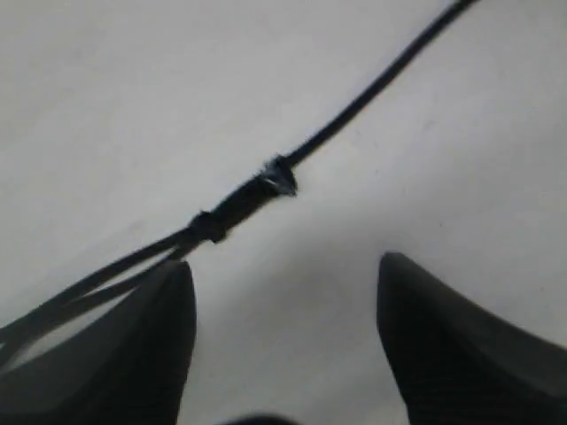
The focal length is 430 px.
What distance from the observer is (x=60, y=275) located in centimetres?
25.5

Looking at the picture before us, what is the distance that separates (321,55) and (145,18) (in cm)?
11.0

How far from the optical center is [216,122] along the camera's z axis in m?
0.258

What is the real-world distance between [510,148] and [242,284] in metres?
0.168

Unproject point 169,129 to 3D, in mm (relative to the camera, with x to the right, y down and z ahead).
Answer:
(-67, -38, 260)

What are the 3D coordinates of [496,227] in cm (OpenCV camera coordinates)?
(11.7, 1.9, 24.0)

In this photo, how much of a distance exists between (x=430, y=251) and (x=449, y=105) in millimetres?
83

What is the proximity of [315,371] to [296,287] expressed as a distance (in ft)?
0.152

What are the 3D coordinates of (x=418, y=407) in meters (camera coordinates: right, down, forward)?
(0.032, 0.050, 0.102)

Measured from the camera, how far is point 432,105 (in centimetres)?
25.0

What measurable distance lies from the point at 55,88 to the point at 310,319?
0.206 meters

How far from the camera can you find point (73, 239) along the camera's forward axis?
0.843 feet

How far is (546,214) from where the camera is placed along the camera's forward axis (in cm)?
23.9

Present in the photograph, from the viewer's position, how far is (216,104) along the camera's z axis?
26.0 cm

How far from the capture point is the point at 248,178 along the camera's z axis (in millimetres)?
253

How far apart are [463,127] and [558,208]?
0.217ft

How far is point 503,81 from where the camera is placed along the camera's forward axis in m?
0.248

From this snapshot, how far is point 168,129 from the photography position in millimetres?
260

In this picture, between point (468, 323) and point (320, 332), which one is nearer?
point (468, 323)

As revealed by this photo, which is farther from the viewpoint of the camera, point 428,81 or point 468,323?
point 428,81
